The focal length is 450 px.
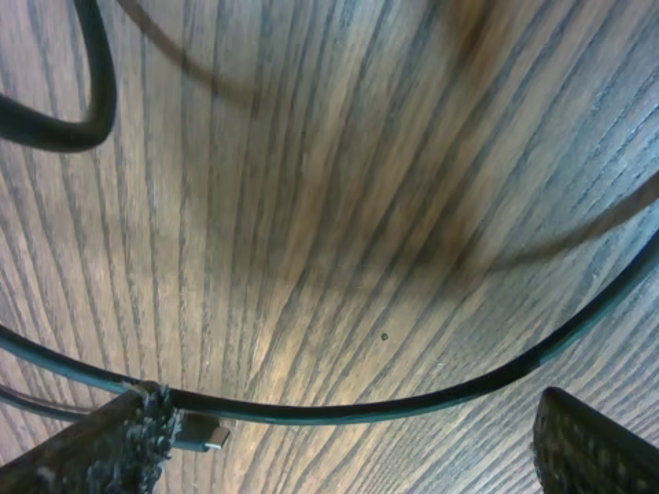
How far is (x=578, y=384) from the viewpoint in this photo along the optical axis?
0.13 meters

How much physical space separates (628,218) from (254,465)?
171 millimetres

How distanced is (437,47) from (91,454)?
0.307 ft

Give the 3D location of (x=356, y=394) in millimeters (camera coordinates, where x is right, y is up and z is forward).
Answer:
(9, -50, 152)

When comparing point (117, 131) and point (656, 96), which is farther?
point (117, 131)

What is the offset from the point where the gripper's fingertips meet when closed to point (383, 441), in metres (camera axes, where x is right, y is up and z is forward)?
(0.014, -0.037, 0.067)

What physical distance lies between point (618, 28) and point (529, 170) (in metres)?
0.03

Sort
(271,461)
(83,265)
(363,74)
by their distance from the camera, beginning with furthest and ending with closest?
(271,461)
(83,265)
(363,74)

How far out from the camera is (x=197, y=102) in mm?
109

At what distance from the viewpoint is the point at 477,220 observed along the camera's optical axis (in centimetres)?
10.6

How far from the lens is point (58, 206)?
139mm

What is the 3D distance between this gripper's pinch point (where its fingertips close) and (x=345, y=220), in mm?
46

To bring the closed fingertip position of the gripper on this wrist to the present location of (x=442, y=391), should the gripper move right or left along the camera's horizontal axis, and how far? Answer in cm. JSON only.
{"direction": "right", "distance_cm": 2.7}

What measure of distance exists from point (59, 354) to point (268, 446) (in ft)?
0.29

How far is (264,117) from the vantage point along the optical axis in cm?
10.7

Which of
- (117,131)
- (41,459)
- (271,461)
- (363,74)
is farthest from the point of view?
(271,461)

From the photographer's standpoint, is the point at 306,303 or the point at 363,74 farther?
the point at 306,303

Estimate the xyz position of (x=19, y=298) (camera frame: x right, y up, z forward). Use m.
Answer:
(-0.113, -0.019, 0.170)

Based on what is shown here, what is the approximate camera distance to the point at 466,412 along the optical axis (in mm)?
143

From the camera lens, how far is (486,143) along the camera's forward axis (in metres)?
0.10

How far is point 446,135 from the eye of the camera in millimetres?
97

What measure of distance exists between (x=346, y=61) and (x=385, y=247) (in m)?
0.05

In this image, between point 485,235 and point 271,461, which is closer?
point 485,235

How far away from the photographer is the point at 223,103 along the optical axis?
0.353 feet

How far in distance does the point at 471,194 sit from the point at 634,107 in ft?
0.12

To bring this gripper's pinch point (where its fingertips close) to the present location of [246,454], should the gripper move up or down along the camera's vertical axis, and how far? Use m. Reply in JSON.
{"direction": "down", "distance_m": 0.053}

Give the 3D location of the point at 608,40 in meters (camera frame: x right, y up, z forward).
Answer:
(0.053, 0.039, 0.080)
